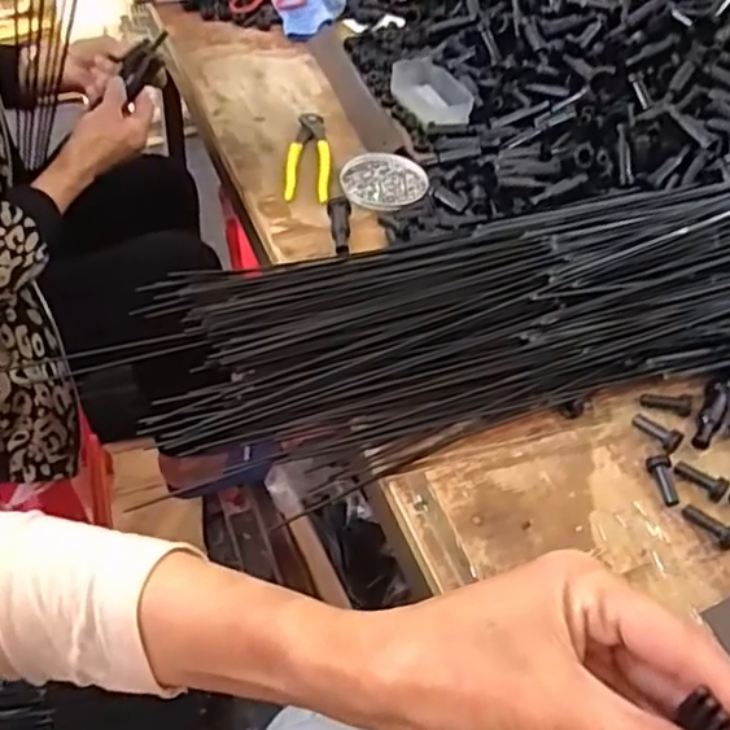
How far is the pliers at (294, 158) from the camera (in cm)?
81.7
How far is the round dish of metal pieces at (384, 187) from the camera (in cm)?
78.9
